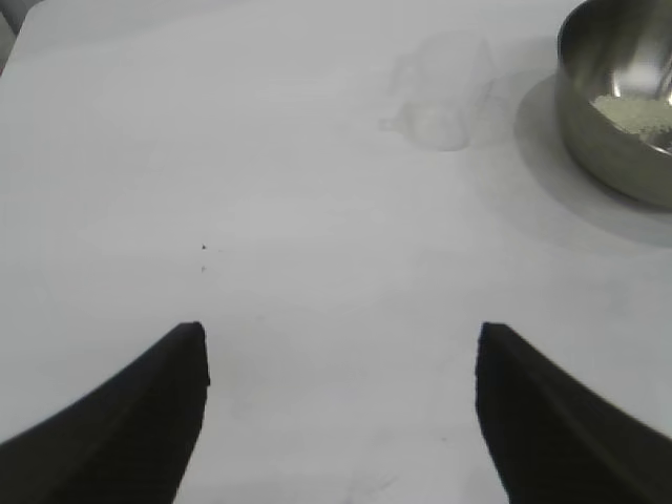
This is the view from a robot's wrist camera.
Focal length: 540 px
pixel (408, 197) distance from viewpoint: 43.3 centimetres
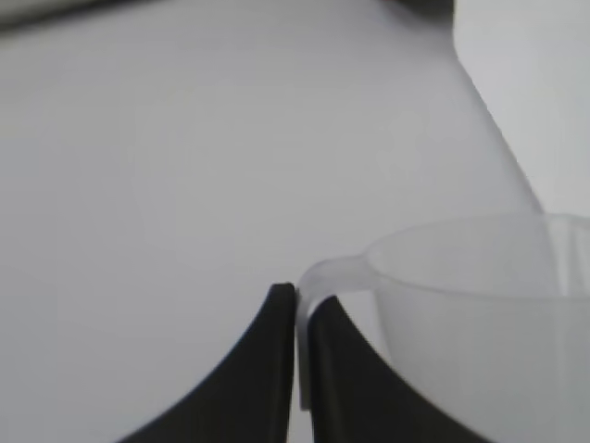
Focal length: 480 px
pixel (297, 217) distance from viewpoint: 51.2 centimetres
